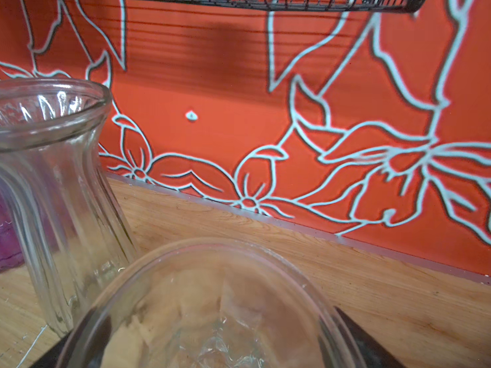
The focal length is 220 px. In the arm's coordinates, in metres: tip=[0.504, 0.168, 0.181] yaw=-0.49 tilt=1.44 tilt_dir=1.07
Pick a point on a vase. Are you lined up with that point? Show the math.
Vase: pixel (23, 127)
Spot straight below the gripper: below the picture
Offset right in the picture ≈ -0.100 m
Offset up in the picture ≈ 0.059 m
Picture right, in the arm's axes = (cos(yaw), sin(yaw)) = (cos(-0.49), sin(-0.49)) = (0.882, -0.471)
Picture up, in the arm's axes = (-sin(yaw), cos(yaw)) = (0.471, 0.882)
Move = offset right × picture right + offset up × picture up = -0.100 × (0.882, -0.471) + 0.059 × (0.471, 0.882) = (-0.060, 0.099) m
Goal = tip + move = (0.504, 0.168) + (-0.060, 0.099) = (0.444, 0.267) m
Distance to move = √((-0.060)² + 0.099²) = 0.116 m
Lined up (within 0.02 m)? 0.116 ≥ 0.02, so no
